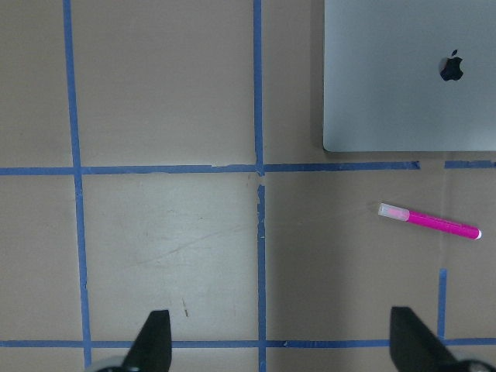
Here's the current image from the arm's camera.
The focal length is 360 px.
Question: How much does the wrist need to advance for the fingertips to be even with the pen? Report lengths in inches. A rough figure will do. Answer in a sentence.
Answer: Looking down the gripper's axis, the fingertips are behind the pen by 12 inches.

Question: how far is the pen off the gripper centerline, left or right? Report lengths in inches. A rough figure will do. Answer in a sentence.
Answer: Taken left-right from the claw, the pen is located 7 inches to the right.

